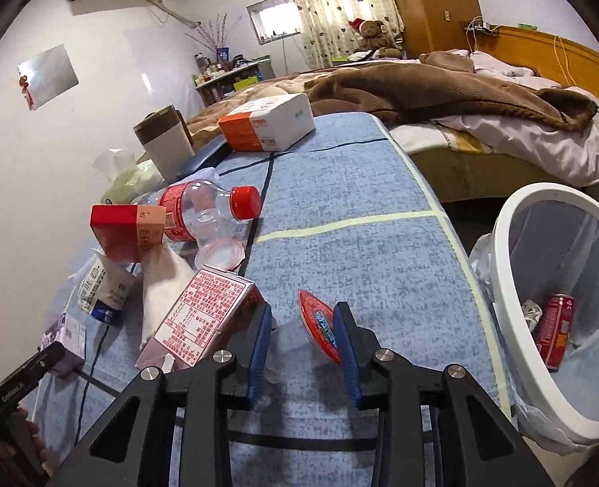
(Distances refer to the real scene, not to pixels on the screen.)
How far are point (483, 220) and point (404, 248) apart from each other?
81.6 cm

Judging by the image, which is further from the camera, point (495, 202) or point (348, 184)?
point (495, 202)

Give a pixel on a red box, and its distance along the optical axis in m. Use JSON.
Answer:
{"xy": [126, 232], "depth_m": 0.147}

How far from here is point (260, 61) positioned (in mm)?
1868

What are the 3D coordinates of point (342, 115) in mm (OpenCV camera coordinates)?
(74, -222, 379)

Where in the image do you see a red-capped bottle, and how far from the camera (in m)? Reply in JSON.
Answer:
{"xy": [202, 212], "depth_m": 0.185}

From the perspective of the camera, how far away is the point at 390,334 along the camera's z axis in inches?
4.82

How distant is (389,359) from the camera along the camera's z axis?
0.069 metres

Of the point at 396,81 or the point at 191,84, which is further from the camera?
the point at 191,84

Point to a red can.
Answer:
(558, 327)

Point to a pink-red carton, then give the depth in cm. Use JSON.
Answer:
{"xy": [210, 312], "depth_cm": 10.3}

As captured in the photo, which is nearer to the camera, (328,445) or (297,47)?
(328,445)

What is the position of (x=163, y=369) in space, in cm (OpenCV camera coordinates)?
(-6.0, 5.5, 8.5)

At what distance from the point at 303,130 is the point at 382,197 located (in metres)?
0.211

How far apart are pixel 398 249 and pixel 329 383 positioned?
99 millimetres

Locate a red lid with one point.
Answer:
(317,327)

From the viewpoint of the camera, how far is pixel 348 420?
0.313ft

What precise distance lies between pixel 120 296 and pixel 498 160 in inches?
29.93

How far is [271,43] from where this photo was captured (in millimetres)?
1926

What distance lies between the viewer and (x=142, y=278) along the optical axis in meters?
0.221

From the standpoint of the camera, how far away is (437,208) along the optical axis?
17.7 cm

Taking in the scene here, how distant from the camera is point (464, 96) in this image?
409 mm

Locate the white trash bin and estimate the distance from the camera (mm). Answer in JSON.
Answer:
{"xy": [503, 264], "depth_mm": 117}
